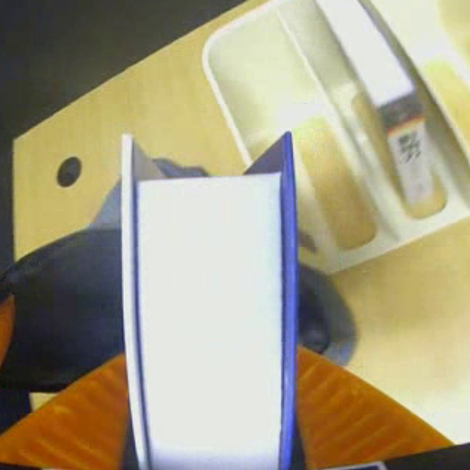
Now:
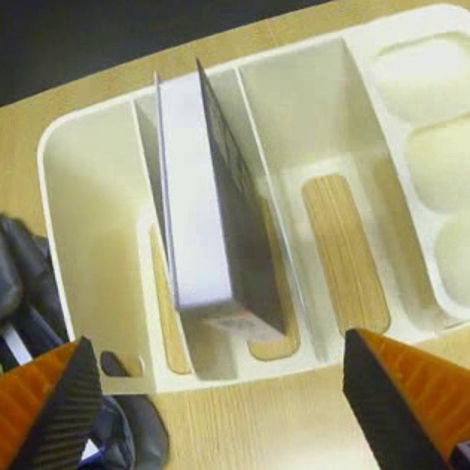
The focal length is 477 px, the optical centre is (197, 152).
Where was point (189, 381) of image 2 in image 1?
[359, 254]
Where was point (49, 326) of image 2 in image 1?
hidden
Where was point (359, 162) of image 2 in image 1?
[459, 43]
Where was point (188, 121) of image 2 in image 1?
[342, 0]
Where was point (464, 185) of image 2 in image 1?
out of view
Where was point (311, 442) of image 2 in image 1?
out of view
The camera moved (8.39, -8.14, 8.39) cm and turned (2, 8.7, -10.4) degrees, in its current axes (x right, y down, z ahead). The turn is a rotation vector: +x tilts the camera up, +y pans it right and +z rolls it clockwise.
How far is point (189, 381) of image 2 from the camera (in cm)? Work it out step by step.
In image 1: (359, 254)
Lens distortion: too large to triangulate
Depth ≈ 39.2 cm
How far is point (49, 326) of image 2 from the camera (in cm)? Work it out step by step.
In image 1: hidden, so can't triangulate
Depth ≈ 41.3 cm
